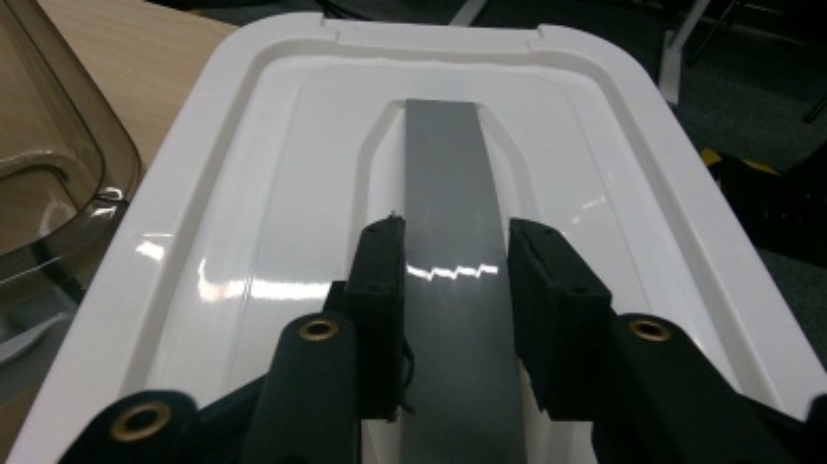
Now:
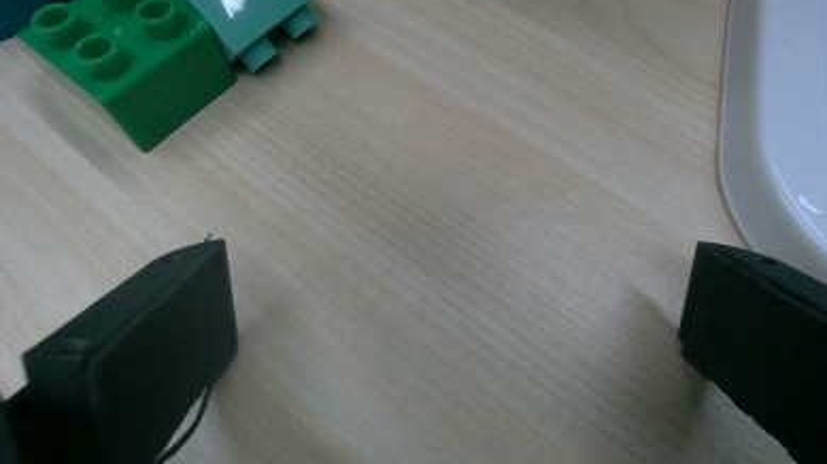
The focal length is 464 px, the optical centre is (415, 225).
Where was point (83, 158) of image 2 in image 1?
out of view
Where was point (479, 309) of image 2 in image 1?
out of view
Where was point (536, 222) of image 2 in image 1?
out of view
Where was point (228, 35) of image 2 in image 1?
out of view
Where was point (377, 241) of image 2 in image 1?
out of view
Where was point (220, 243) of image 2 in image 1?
on the gripper
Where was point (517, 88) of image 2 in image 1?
out of view
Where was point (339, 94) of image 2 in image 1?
out of view
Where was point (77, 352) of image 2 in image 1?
on the gripper
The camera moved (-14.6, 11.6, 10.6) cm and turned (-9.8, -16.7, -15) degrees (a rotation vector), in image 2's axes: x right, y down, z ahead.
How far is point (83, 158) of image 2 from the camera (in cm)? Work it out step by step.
Match in image 1: out of view, so can't triangulate
Estimated depth ≈ 11.8 cm
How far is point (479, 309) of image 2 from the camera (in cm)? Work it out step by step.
Match in image 1: out of view, so can't triangulate
Estimated depth ≈ 10.0 cm
